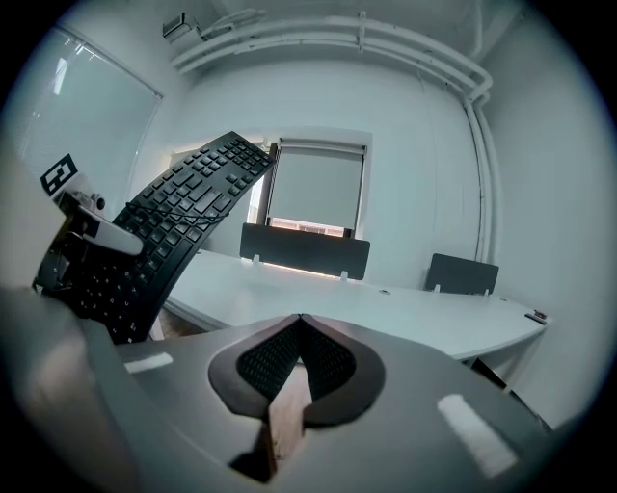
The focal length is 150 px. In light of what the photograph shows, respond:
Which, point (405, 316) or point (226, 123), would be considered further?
point (226, 123)

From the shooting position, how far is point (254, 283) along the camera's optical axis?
0.474 m

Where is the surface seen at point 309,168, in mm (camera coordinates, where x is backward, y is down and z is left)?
(-796, -451, -13)

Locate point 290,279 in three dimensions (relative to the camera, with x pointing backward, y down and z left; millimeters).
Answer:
(-564, 139, 67)

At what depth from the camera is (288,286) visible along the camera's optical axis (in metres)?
0.502

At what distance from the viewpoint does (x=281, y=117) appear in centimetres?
73.8

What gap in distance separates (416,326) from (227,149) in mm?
634

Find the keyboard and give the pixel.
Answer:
[169, 230]

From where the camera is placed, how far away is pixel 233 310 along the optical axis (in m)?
0.309

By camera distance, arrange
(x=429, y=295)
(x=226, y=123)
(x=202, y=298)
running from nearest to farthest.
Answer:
(x=202, y=298) → (x=429, y=295) → (x=226, y=123)

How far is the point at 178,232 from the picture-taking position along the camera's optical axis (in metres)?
0.152

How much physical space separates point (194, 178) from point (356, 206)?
81.5 cm

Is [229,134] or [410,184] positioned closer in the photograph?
[229,134]

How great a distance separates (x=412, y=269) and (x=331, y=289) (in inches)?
19.74

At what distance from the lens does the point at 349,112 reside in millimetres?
719

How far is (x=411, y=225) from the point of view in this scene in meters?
0.648

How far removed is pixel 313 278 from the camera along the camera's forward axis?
60.7cm

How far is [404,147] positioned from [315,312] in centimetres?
85.8
